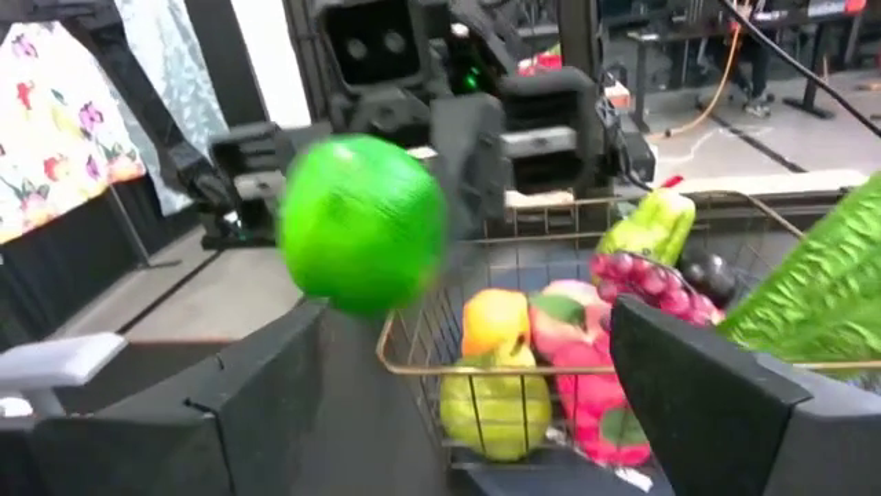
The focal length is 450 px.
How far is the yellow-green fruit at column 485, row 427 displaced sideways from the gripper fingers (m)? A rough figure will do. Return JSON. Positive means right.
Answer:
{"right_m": 0.02}
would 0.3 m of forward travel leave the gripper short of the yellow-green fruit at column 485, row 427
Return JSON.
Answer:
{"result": false}
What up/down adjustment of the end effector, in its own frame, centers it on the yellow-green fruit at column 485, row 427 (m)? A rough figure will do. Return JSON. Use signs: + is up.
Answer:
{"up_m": -0.16}
